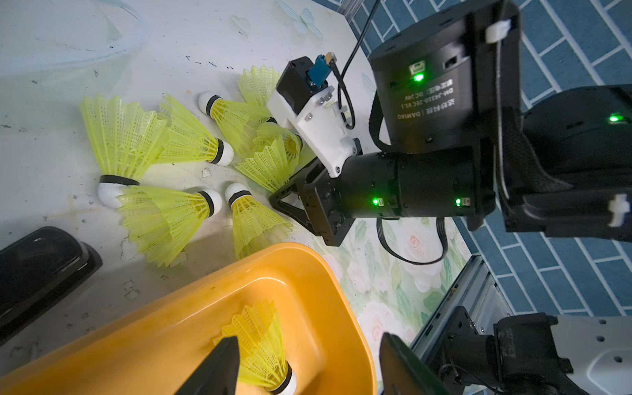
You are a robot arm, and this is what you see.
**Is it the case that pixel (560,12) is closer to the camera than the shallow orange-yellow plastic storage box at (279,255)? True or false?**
false

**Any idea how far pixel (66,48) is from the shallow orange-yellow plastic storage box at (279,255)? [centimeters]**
28.1 centimeters

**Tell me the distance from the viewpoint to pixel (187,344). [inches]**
7.2 inches

